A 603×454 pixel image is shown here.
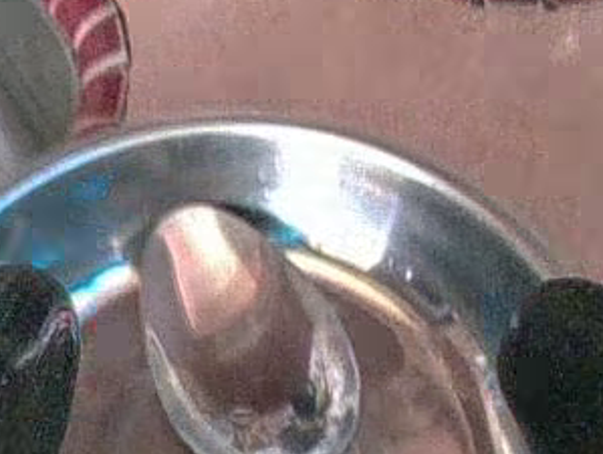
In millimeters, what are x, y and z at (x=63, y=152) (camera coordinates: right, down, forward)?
(-51, -16, 172)

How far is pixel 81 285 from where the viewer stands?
178mm

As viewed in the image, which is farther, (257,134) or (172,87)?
(172,87)

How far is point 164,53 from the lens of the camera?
22.9cm

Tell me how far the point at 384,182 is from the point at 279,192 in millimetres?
24

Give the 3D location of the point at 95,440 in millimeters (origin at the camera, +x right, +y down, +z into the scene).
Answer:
(-44, 45, 167)

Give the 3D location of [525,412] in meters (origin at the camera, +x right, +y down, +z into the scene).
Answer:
(0.027, 0.023, 0.100)

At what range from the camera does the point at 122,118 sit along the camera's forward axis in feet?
0.71

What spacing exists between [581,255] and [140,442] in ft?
0.37

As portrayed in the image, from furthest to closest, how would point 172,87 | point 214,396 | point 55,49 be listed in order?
point 55,49 → point 172,87 → point 214,396

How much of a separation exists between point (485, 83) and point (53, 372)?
0.17 meters

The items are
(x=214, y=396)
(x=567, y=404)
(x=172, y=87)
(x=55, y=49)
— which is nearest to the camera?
(x=567, y=404)

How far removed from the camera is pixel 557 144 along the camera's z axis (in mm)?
222

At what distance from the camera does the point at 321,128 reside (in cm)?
18.2

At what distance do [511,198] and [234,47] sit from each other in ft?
0.28

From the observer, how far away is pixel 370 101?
0.23 meters

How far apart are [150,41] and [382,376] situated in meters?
0.12

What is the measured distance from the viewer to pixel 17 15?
280 millimetres

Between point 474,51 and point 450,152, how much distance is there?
0.04 meters

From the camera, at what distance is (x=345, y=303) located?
0.19 metres

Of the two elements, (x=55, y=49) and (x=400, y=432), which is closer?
(x=400, y=432)

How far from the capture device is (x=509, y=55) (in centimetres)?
23.9
